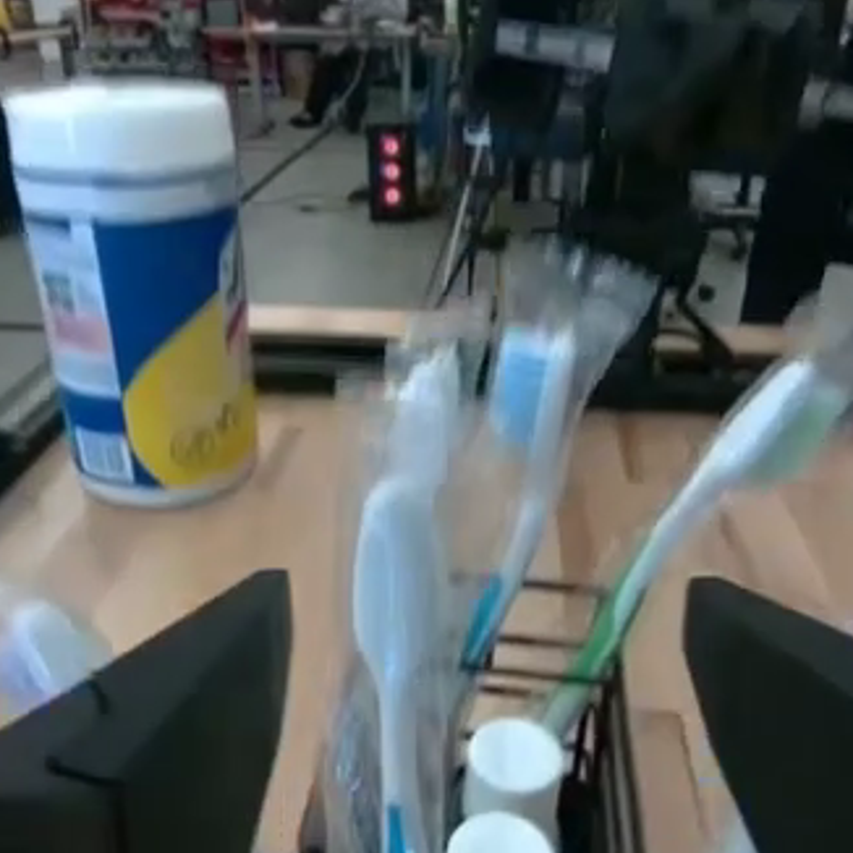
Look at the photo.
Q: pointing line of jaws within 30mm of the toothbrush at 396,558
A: yes
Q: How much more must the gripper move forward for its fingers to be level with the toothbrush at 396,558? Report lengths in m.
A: 0.033
